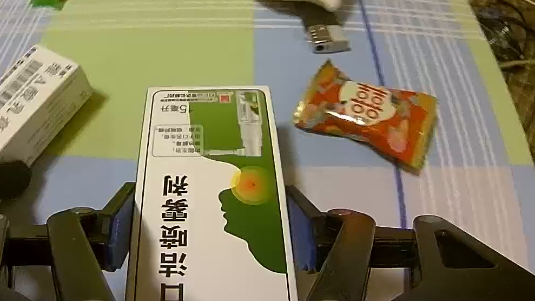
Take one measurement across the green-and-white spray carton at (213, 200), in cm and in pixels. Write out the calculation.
Actual size ≈ 4.9 cm
Opposite edges: (135, 200), (286, 200)
Apparent size = 286 - 135 = 151 px
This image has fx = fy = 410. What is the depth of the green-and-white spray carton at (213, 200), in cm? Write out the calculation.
Depth = focal length * actual size / apparent size = 410 * 4.9 / 151 = 13.3 cm
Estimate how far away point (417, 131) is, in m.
0.183
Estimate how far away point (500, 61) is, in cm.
60.1
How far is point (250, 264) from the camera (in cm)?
11.1
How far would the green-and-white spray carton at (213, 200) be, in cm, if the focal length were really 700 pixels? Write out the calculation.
Depth = focal length * actual size / apparent size = 700 * 4.9 / 151 = 22.7 cm
